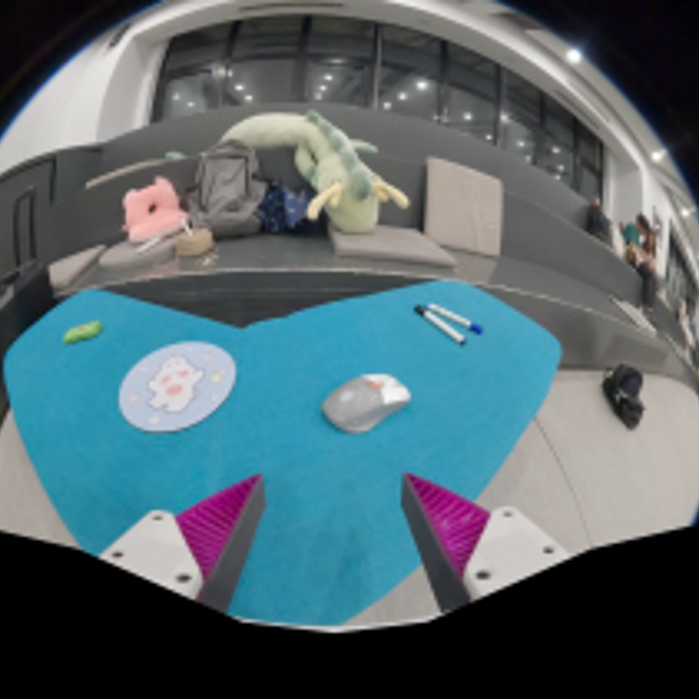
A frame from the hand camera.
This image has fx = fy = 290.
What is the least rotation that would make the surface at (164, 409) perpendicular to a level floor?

89°

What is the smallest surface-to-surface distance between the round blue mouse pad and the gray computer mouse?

5.5 inches

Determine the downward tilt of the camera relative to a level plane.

35°

